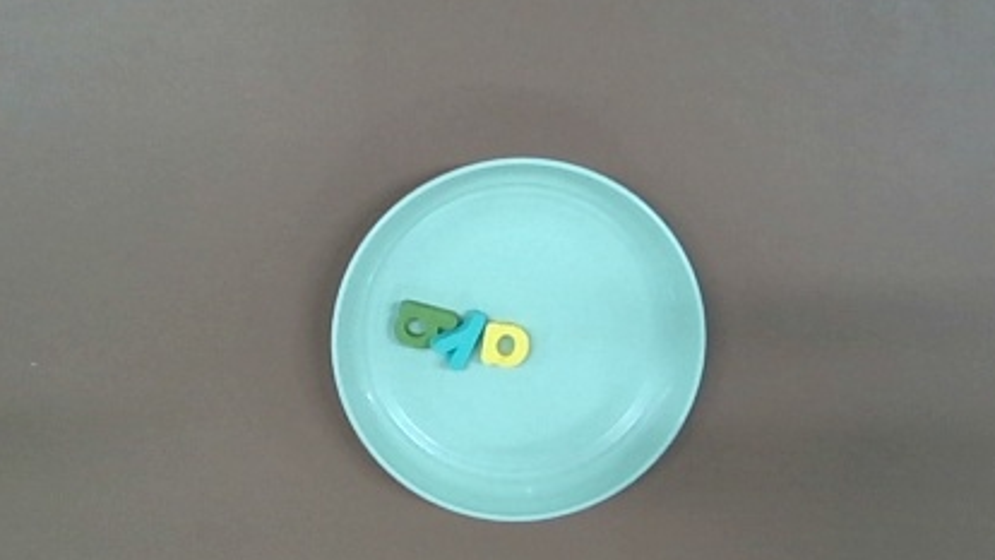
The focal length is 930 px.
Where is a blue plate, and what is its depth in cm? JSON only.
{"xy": [544, 246], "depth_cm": 50.3}
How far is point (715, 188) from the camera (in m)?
0.51
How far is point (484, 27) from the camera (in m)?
0.48
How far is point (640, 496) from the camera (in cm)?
53.9
